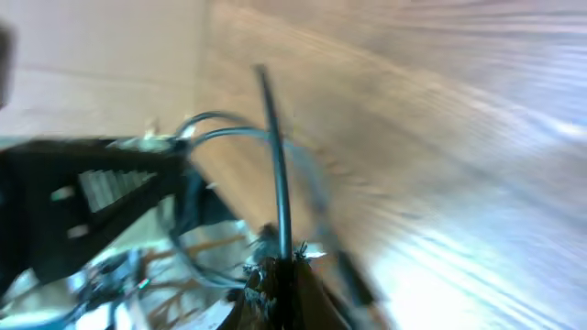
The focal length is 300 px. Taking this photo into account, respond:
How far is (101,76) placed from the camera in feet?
2.14

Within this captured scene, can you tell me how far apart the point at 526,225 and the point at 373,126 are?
20.4cm

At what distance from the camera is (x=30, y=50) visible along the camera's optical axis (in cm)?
56.3

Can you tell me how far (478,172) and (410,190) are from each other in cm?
8.2

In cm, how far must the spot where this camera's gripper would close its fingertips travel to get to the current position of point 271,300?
3.0

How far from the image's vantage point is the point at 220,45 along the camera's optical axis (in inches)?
27.31

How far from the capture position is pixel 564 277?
278 millimetres

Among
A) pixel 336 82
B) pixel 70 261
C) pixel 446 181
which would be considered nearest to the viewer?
pixel 70 261

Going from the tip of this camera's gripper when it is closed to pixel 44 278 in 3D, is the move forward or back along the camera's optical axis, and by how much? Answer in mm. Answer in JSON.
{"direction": "forward", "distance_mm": 48}

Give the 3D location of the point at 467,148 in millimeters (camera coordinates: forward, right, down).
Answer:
(329, 196, -16)

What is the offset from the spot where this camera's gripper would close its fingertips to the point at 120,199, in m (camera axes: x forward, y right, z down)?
(0.069, -0.094, -0.015)

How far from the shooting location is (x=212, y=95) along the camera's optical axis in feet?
2.42

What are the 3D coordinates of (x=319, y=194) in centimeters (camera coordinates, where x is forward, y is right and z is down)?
(50.0, 4.8, 5.3)

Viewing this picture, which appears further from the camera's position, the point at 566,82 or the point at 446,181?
the point at 446,181

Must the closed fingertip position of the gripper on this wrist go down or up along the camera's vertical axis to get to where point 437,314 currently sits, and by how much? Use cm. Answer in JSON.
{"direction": "down", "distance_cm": 15.4}

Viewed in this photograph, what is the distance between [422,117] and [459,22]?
0.360 feet

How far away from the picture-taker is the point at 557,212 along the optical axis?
27.7cm

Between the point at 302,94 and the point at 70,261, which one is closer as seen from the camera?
the point at 70,261

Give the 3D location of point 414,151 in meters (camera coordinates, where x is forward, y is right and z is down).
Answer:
(0.375, 0.155, -0.015)

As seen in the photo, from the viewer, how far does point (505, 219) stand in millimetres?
308

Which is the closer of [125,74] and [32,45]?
[32,45]

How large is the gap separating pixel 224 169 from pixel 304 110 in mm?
303

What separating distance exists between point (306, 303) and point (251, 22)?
0.63m

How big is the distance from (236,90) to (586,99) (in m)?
0.56

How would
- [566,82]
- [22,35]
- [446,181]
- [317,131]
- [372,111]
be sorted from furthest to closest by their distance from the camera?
[22,35] → [317,131] → [372,111] → [446,181] → [566,82]

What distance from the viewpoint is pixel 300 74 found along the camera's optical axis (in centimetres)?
51.1

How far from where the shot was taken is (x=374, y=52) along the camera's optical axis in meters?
0.40
